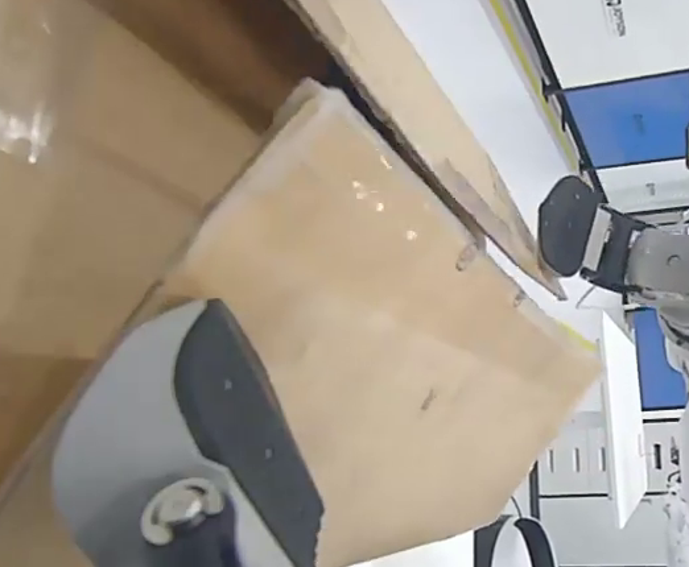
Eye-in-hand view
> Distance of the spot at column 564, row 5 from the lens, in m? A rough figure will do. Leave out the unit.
3.28
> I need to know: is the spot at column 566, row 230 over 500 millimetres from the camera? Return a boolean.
False
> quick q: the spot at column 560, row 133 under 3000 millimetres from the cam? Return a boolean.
False
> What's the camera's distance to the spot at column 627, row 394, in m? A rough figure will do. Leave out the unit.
1.99
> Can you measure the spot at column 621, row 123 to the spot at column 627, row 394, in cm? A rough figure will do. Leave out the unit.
288
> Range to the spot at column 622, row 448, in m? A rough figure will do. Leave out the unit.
1.73
